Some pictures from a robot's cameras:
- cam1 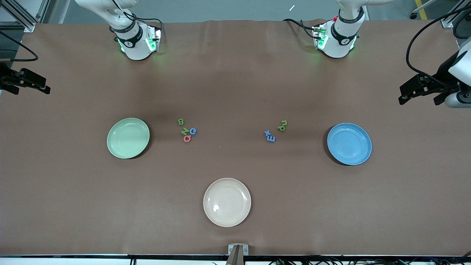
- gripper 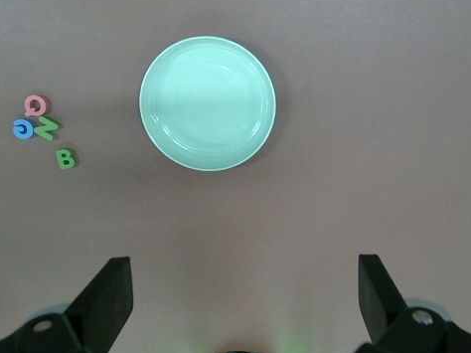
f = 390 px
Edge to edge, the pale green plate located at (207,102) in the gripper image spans 19.8 cm.
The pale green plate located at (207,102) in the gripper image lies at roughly 58.0 cm from the camera.
